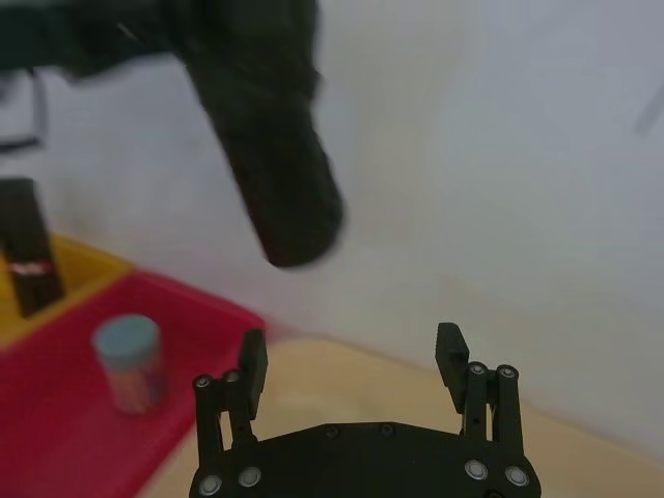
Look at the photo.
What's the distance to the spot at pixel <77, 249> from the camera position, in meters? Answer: 0.482
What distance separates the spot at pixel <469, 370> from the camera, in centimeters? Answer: 14.7
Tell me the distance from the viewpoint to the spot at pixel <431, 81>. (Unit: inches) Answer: 10.1
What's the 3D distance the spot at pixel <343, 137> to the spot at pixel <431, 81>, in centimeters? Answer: 7.3
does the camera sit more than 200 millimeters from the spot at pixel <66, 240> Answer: yes
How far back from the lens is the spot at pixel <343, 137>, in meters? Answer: 0.299
